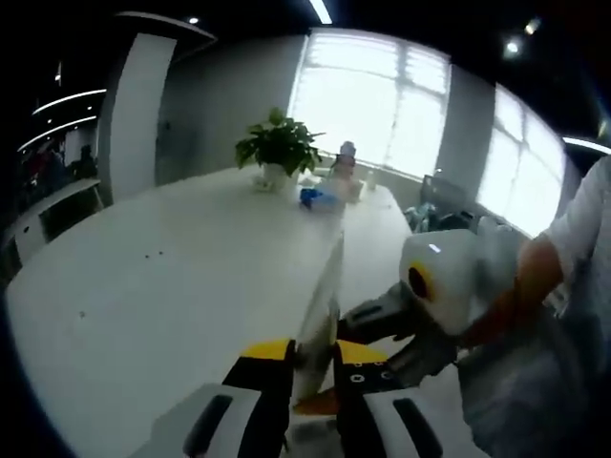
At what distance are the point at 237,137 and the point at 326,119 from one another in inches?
41.54

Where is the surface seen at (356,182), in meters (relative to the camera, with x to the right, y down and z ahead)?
(0.207, -0.329, 0.964)

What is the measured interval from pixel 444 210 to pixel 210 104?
112.66 inches

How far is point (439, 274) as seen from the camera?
0.307 ft

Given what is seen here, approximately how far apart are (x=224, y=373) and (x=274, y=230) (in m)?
0.38

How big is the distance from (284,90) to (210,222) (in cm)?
203.1

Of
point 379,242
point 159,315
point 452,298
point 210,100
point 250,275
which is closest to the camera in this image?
point 452,298

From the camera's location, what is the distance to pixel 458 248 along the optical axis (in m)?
0.09

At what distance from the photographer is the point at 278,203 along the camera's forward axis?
2.346ft

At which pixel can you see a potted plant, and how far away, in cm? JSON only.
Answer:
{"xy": [279, 148], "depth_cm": 75.0}

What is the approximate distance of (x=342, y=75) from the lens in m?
1.55

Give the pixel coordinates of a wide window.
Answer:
(372, 95)

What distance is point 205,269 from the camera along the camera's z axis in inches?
13.21

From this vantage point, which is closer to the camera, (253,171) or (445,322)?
(445,322)

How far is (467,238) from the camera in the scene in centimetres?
9.4

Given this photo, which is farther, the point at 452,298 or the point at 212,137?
the point at 212,137

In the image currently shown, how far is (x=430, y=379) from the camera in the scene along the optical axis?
0.665ft

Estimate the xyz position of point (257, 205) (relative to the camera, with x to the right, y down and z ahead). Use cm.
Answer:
(-20.0, -14.6, 66.4)

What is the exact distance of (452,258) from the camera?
0.301 feet
